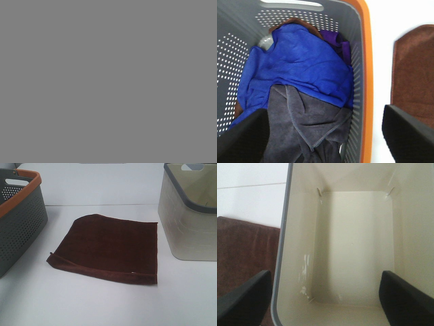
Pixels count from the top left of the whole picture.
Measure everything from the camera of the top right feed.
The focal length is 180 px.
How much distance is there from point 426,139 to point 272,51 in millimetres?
389

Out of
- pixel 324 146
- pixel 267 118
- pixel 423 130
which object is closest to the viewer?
pixel 423 130

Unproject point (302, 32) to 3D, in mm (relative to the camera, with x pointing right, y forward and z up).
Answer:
(-49, 366, 104)

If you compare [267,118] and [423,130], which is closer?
[423,130]

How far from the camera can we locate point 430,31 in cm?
42.3

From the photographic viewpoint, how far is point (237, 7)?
0.314 m

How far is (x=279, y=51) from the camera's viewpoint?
15.90 inches

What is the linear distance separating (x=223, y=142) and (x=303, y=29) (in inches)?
12.48

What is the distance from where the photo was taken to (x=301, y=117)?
0.366m

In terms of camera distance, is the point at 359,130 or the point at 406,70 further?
the point at 406,70

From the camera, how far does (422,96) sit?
0.416 m

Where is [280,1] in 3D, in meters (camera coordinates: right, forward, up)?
(-0.082, 0.319, 0.146)

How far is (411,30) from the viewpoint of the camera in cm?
42.6

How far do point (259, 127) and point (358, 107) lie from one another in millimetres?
203

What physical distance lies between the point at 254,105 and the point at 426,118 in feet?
1.255

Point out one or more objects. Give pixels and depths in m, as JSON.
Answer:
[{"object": "grey cloth", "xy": [306, 130], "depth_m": 0.366}, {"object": "blue cloth", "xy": [296, 62], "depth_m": 0.384}]

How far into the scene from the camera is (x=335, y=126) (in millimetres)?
364

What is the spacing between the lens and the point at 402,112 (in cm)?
10.4
